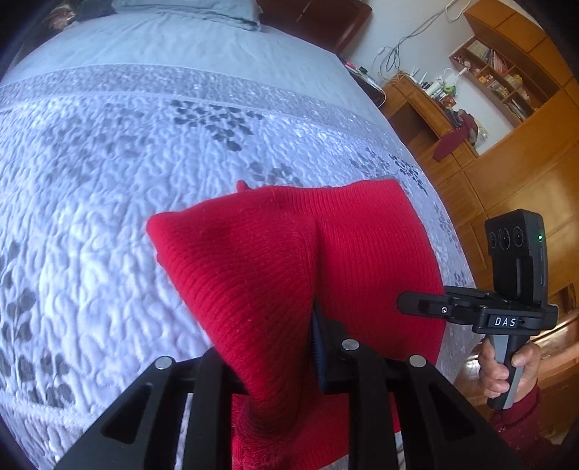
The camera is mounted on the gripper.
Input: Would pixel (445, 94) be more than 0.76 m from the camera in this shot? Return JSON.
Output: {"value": true}
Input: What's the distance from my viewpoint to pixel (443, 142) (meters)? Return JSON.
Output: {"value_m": 1.295}
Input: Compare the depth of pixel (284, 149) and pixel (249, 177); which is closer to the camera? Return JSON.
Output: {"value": "pixel (249, 177)"}
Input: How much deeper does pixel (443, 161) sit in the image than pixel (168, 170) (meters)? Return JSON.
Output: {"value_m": 1.102}
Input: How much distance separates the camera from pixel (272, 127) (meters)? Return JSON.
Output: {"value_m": 0.398}
